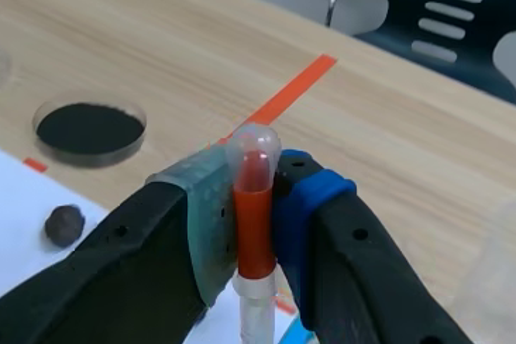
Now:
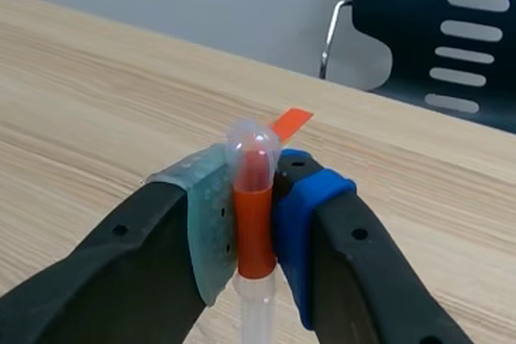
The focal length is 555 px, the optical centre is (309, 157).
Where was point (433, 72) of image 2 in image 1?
[421, 22]
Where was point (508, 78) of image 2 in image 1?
[483, 35]
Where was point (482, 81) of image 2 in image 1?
[462, 34]
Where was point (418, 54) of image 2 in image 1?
[410, 5]
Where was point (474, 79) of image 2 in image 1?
[455, 32]
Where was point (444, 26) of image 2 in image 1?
out of view
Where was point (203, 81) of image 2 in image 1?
[260, 27]
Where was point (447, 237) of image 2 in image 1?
[420, 148]
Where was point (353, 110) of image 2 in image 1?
[365, 60]
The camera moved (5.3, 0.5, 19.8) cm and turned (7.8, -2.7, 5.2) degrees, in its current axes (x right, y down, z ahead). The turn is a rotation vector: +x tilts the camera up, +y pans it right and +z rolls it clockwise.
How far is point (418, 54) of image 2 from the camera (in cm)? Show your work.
Match in image 1: (410, 5)
Lens distortion: small
With the camera's turn undone = (410, 5) rotated by (-7.8, 2.7, -5.2) degrees = (423, 73)
Shift in y = 73 - 54 = 19 px
Pixels from centre = 73 - 157 = -84 px
Depth = (focal length * move down - pixels from centre * move ahead) / shift = (555 * 0.5 - (-84) * 19.8) / 19 = (277.5 - (-1663.2)) / 19 = 1940.7 / 19 = 102.1 cm
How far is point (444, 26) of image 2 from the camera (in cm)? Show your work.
Match in image 1: out of view, so can't triangulate
Estimated depth: about 99.3 cm
